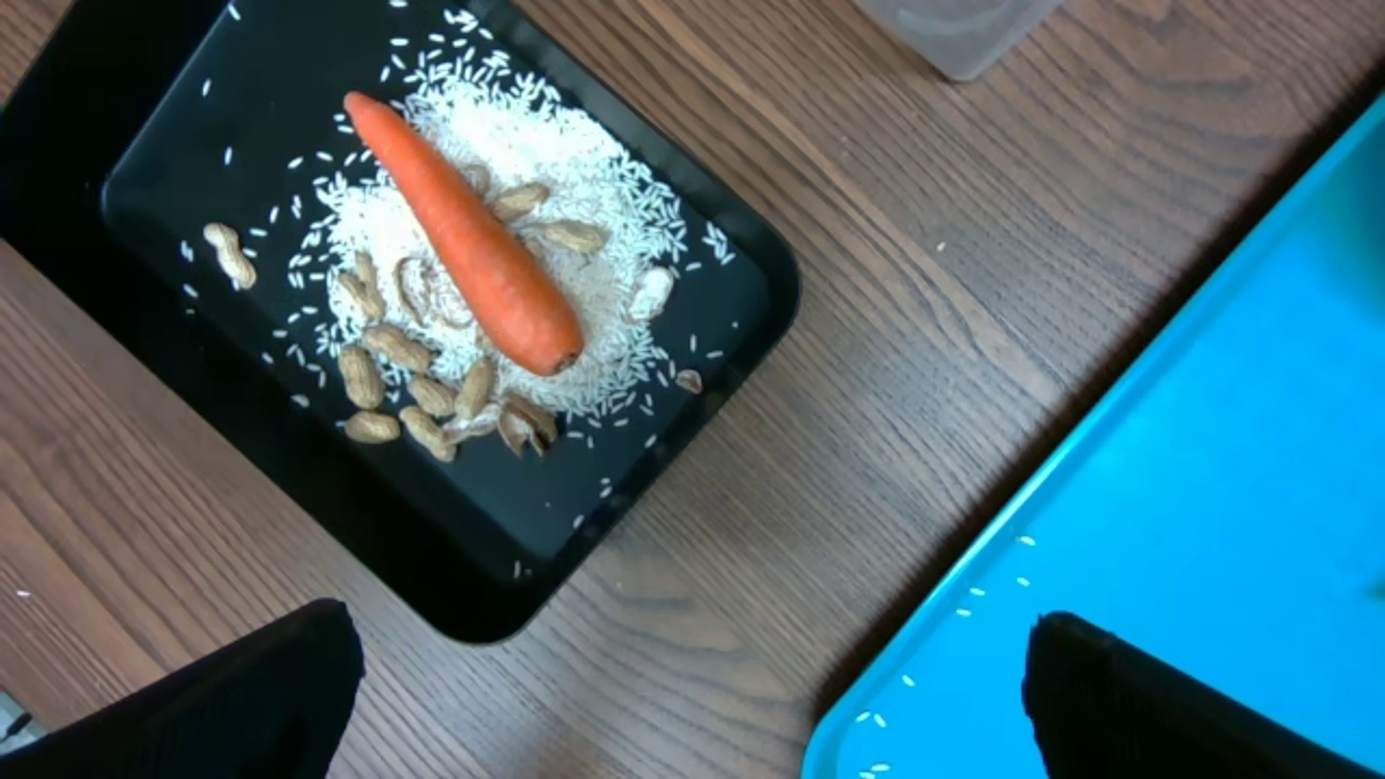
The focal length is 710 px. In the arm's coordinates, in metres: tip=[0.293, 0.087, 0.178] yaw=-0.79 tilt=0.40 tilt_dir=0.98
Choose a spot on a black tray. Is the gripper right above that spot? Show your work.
Black tray: at (117, 180)
Where the gripper would land: (732, 450)
Offset right in the image ≈ -0.256 m
Offset up in the image ≈ 0.108 m
Image right, in the arm's axes = (cos(yaw), sin(yaw)) = (cos(-0.79), sin(-0.79)) = (0.704, -0.710)
Image up, in the arm's axes = (-sin(yaw), cos(yaw)) = (0.710, 0.704)
Move = offset right · image right + offset up · image up = -0.256 · (0.704, -0.710) + 0.108 · (0.710, 0.704) = (-0.104, 0.258) m
Goal = tip + move = (0.293, 0.087) + (-0.104, 0.258) = (0.189, 0.345) m
Length of the move = √((-0.104)² + 0.258²) = 0.278 m
Lined up (within 0.02 m)? 0.278 ≥ 0.02, so no
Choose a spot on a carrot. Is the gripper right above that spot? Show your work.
Carrot: at (526, 317)
Where the gripper would land: (732, 450)
Offset right in the image ≈ -0.069 m
Offset up in the image ≈ 0.050 m
Image right, in the arm's axes = (cos(yaw), sin(yaw)) = (cos(-0.79), sin(-0.79)) = (0.704, -0.710)
Image up, in the arm's axes = (-sin(yaw), cos(yaw)) = (0.710, 0.704)
Move = offset right · image right + offset up · image up = -0.069 · (0.704, -0.710) + 0.050 · (0.710, 0.704) = (-0.013, 0.084) m
Goal = tip + move = (0.293, 0.087) + (-0.013, 0.084) = (0.280, 0.171) m
Length of the move = √((-0.013)² + 0.084²) = 0.085 m
Lined up (within 0.02 m)? 0.085 ≥ 0.02, so no
